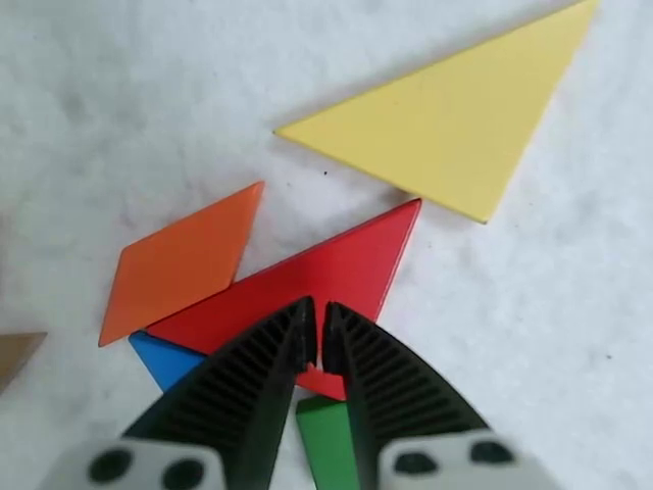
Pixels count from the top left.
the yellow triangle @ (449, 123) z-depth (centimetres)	14
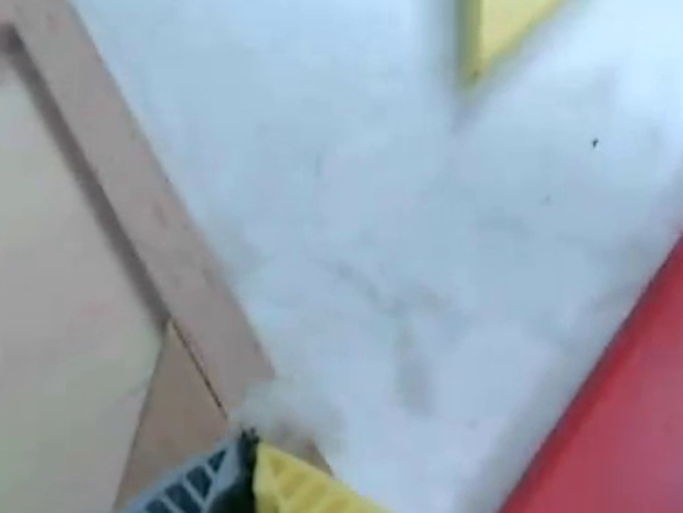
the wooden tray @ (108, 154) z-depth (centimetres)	14
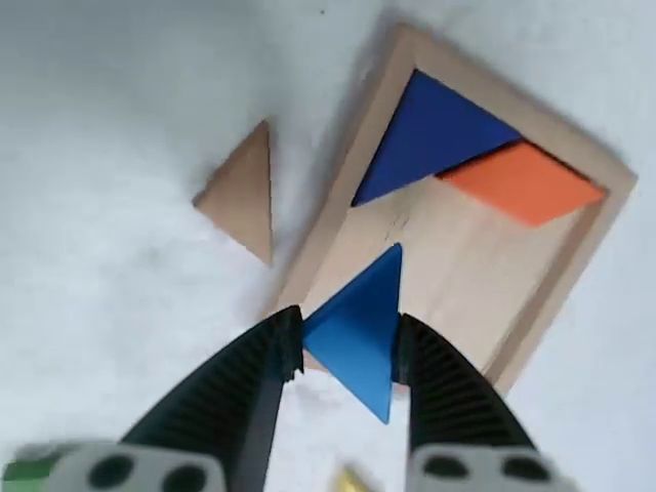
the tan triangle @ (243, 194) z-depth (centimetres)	15
